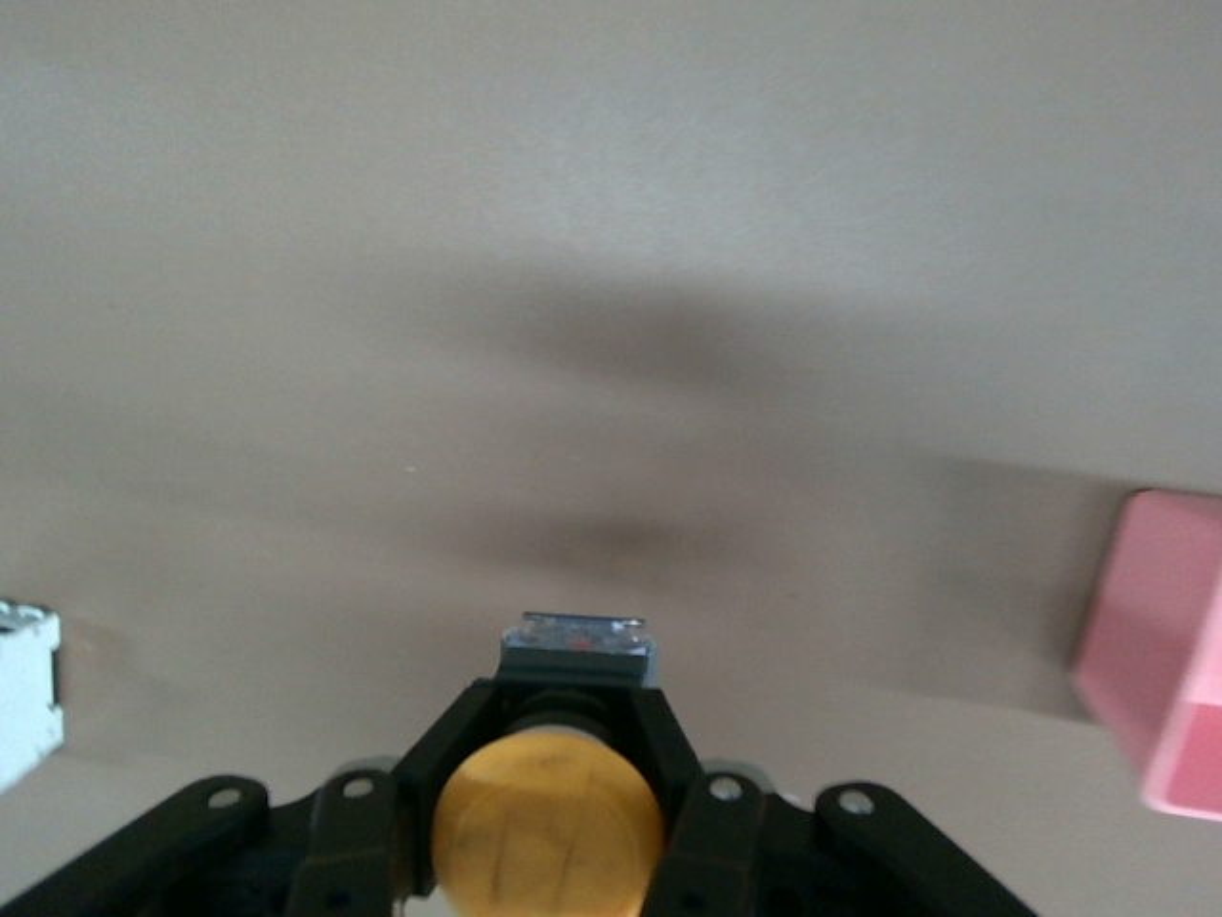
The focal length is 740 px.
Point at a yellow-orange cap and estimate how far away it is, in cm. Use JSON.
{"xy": [547, 831], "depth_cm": 11.5}
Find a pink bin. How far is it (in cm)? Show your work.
Position in the image: (1163, 650)
Edge pixels: (1147, 490), (1147, 803)
Span in the image = 803 − 490 = 313 px
Physical span ≈ 11.8 cm
Depth = focal length × physical span ÷ span in the image = 740 × 11.8 ÷ 313 = 27.9 cm
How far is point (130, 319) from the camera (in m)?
0.313
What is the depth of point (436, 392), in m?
0.312
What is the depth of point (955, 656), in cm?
32.6
